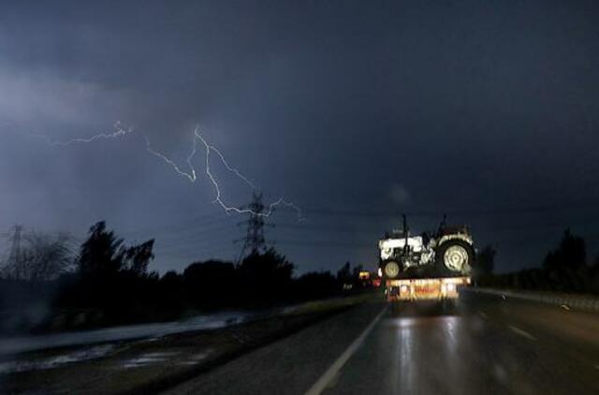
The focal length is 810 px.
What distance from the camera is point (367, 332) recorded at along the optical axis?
2403 centimetres

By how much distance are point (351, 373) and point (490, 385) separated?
2752 millimetres

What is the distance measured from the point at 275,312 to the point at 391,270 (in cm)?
1480

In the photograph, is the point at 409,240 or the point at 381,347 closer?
the point at 381,347

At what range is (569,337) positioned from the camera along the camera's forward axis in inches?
818

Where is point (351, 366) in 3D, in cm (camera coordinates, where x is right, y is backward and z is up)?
(95, -1477, -309)

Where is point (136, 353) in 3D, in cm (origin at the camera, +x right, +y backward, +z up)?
(-370, -1830, -353)

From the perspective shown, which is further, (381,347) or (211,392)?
(381,347)

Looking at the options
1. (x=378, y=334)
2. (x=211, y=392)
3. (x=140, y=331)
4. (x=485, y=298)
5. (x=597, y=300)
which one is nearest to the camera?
(x=211, y=392)

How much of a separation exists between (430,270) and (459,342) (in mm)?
12960

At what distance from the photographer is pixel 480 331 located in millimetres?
22672

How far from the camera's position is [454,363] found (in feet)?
48.1

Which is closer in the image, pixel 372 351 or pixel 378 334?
pixel 372 351

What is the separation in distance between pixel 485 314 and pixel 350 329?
8.48 m

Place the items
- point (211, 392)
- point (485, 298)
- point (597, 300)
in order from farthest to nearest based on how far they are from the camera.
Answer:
point (485, 298), point (597, 300), point (211, 392)

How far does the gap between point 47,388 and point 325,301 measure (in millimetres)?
50020

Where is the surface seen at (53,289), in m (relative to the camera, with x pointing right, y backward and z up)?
(-14.26, -46.84, -5.35)

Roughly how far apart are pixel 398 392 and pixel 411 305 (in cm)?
2694

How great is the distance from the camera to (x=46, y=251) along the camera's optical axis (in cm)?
4962

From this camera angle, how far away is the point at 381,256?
37031 millimetres

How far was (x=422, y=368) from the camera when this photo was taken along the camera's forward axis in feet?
46.1

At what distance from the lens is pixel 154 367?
48.9 ft

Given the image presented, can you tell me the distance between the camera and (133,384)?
12.5 meters
